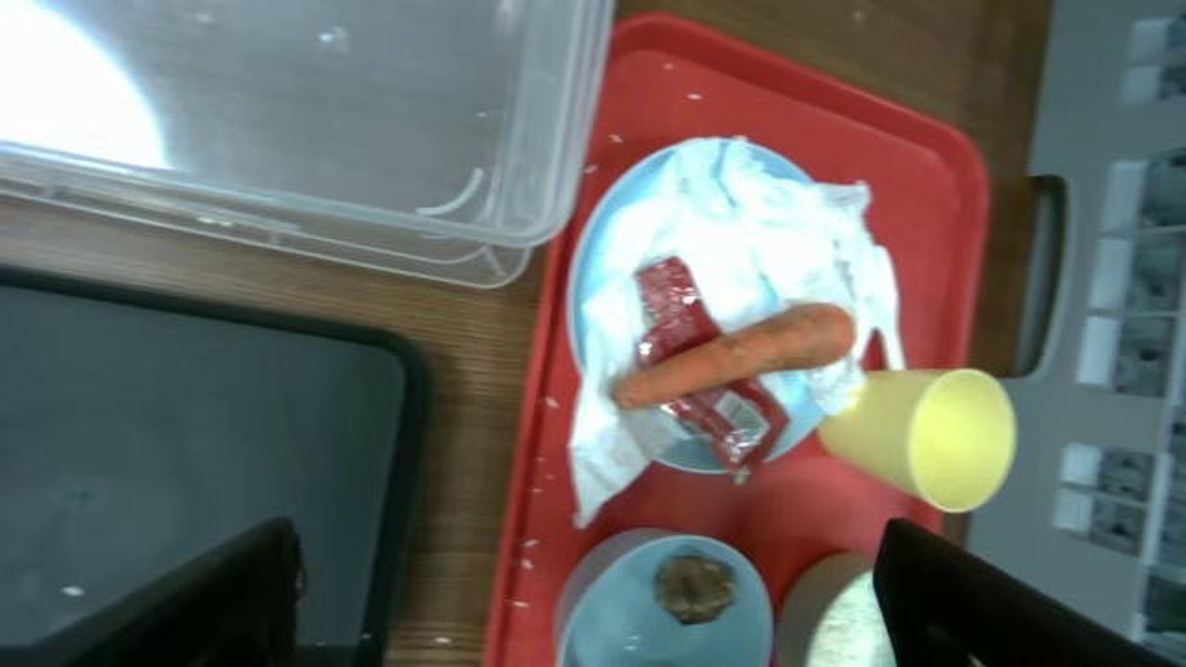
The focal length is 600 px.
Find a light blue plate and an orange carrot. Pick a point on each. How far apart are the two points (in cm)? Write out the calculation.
Light blue plate: pixel (690, 456), depth: about 33.3 cm
Orange carrot: pixel (801, 339), depth: about 32.8 cm
Difference in the image plane: about 8.8 cm
Depth difference = 33.3 - 32.8 = 0.5 cm
Distance = sqrt(difference in the image plane^2 + depth difference^2) = sqrt(8.8^2 + 0.5^2) = 8.8 cm
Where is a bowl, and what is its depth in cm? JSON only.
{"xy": [619, 630], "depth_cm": 33.5}
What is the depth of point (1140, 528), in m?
0.348
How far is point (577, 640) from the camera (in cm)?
32.3
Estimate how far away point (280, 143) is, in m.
0.270
